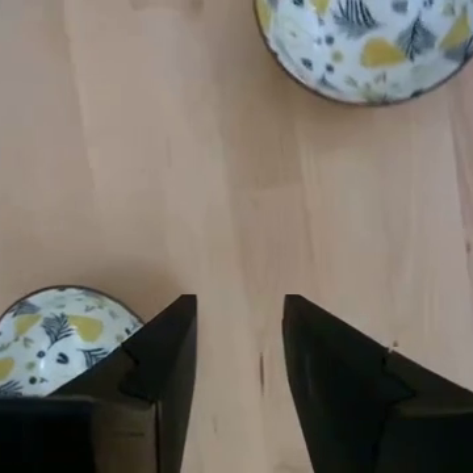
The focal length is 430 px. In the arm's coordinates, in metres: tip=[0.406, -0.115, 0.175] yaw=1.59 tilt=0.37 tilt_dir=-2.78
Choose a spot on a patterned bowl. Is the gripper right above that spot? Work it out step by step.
Patterned bowl: at (372, 51)
Where the gripper would land: (245, 269)
Gap right in the image ≈ 0.078 m
Gap up in the image ≈ 0.134 m
Image right, in the arm's axes = (cos(yaw), sin(yaw)) = (cos(1.59), sin(1.59)) = (-0.019, 1.000)
Image up, in the arm's axes = (-sin(yaw), cos(yaw)) = (-1.000, -0.019)
Move = gap right × image right + gap up × image up = 0.078 × (-0.019, 1.000) + 0.134 × (-1.000, -0.019) = (-0.135, 0.075) m
New position = tip + move = (0.406, -0.115) + (-0.135, 0.075) = (0.271, -0.040) m
Length of the move = √((-0.135)² + 0.075²) = 0.154 m
Lined up (within 0.02 m)? 0.154 ≥ 0.02, so no
